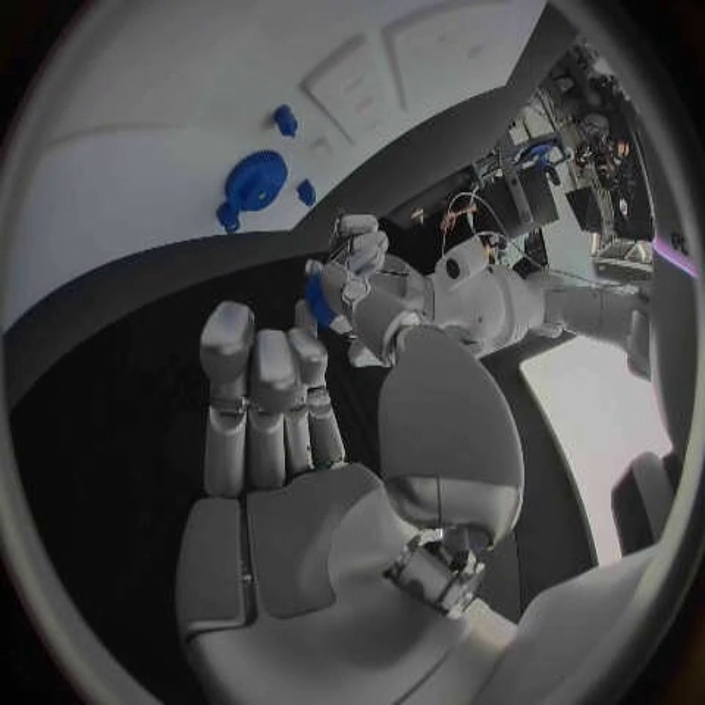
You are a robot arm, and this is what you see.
distance from camera to the spot at [411, 185]	44.0 cm
the spot at [345, 135] compared to the spot at [301, 232], nearer	the spot at [345, 135]
the spot at [445, 166] depth value	39.1 cm
range to the spot at [406, 176]	36.9 cm
